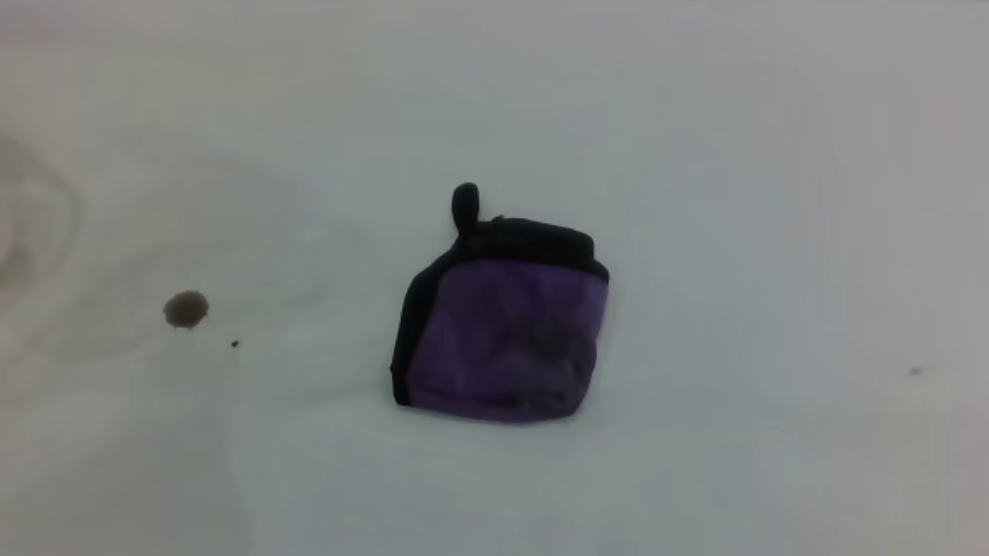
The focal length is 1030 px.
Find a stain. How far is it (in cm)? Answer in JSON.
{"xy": [183, 307], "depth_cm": 59.4}
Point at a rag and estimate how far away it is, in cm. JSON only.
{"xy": [503, 326], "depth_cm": 55.2}
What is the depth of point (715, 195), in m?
0.611
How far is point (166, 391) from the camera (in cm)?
56.5
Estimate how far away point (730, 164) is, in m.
0.623
